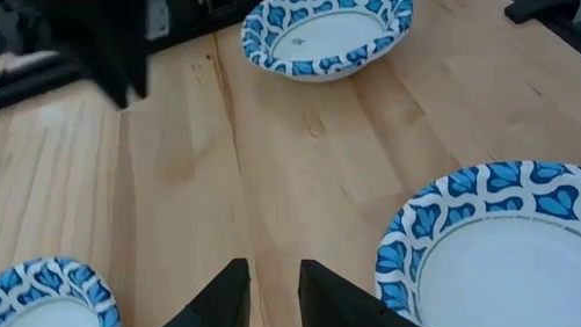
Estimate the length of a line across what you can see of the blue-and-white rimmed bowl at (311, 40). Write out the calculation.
Physical size ≈ 17.0 cm
Opposite edges: (241, 40), (400, 40)
Apparent size = 400 - 241 = 159 px
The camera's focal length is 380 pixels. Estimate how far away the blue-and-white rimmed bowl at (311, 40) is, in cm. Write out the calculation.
Depth = focal length × physical size / apparent size = 380 × 17.0 / 159 = 40.6 cm
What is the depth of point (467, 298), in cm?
24.9
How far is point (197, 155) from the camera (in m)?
0.408
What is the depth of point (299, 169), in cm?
35.9
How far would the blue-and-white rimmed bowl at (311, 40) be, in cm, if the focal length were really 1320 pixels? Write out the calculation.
Depth = focal length × physical size / apparent size = 1320 × 17.0 / 159 = 141.1 cm
